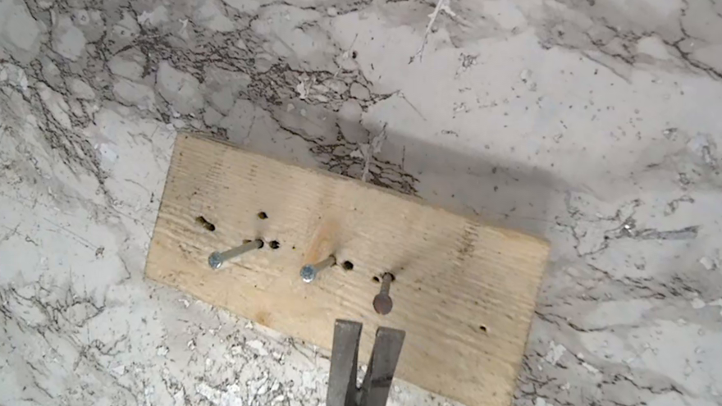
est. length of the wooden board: 198 mm.
